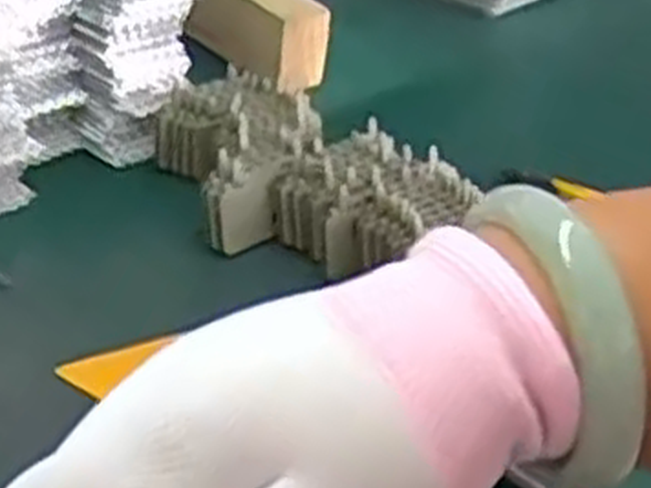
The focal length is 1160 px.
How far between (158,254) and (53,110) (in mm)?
156

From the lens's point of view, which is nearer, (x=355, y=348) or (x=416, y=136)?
(x=355, y=348)

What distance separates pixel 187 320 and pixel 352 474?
414mm

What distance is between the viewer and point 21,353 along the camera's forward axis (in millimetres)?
602

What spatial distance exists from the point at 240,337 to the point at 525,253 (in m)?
0.066

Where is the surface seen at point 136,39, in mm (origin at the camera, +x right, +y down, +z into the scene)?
(-124, -134, 747)

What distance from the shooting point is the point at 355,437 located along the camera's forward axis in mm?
228

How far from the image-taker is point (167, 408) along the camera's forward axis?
245 mm

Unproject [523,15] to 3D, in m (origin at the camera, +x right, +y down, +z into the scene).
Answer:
(0.196, -0.226, 1.145)

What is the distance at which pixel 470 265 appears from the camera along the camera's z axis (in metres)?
0.257

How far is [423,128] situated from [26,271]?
71.6 centimetres

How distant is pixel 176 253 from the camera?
696mm

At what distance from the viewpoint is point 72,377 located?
59.2cm

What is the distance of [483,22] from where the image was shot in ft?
3.781

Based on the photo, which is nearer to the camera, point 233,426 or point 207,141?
point 233,426

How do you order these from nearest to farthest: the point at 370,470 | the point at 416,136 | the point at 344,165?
the point at 370,470, the point at 344,165, the point at 416,136

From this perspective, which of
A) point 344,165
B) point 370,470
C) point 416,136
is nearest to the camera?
point 370,470

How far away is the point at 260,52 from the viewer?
2.965 ft

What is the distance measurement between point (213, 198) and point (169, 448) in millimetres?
460

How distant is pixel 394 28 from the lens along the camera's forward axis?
3.987 feet

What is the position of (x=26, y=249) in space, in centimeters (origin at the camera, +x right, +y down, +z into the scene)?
(-17.7, 0.3, 67.8)

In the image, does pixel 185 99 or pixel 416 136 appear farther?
pixel 416 136

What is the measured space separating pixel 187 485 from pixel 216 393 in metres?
0.021
